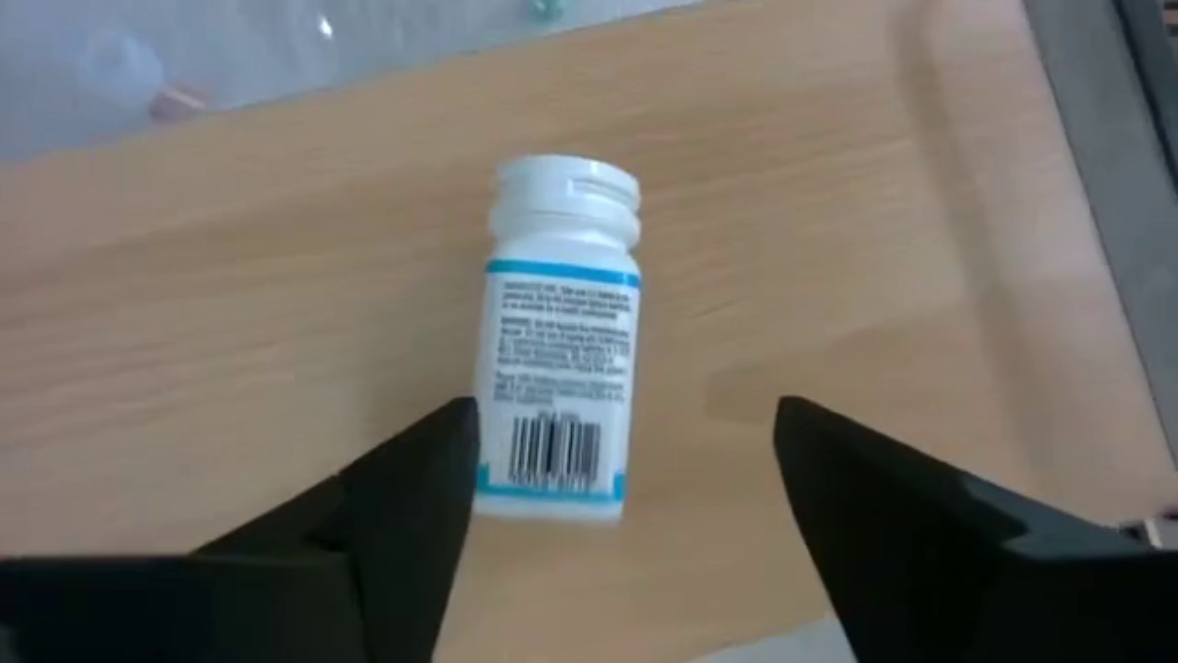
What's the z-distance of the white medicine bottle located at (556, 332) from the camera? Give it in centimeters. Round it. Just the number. 12
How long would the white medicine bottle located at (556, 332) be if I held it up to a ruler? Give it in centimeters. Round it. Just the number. 8
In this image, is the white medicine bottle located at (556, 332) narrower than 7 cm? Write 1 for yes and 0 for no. 1
